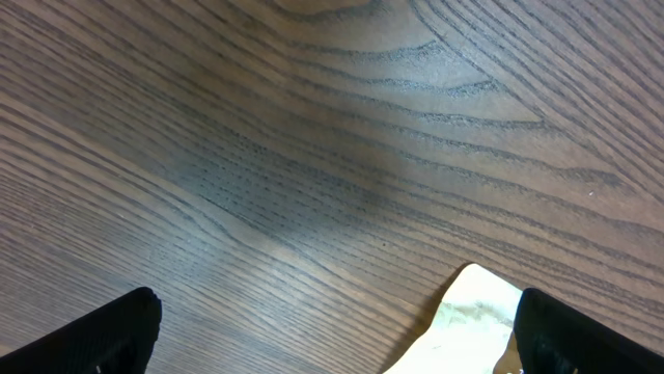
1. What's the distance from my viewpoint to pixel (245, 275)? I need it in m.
0.193
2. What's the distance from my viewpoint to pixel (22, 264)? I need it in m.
0.191
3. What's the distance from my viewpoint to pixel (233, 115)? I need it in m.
0.159
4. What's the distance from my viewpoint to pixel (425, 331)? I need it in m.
0.206
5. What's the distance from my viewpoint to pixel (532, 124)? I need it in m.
0.160
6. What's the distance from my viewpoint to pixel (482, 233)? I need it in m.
0.183
